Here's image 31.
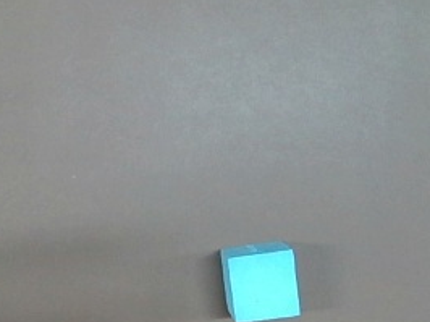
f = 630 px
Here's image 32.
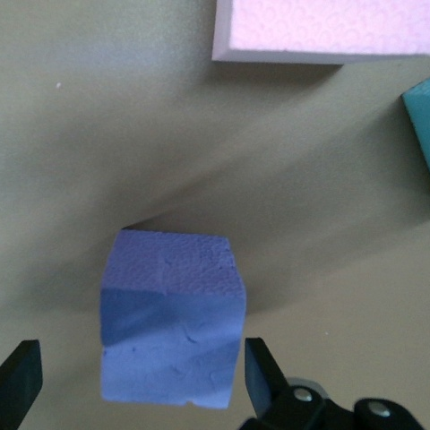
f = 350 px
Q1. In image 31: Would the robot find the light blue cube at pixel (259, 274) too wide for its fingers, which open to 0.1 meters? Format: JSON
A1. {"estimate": false}

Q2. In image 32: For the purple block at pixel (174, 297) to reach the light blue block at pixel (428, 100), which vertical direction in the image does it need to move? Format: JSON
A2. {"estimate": "up"}

